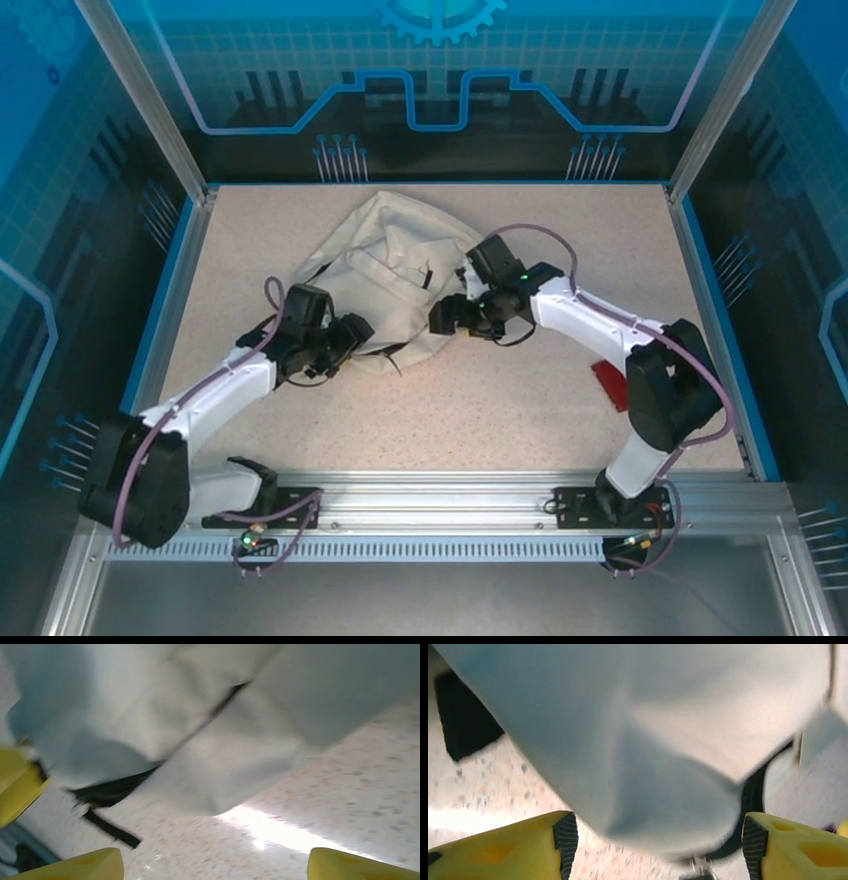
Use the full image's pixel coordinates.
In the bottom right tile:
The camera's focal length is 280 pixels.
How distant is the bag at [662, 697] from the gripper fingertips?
5.6 cm.
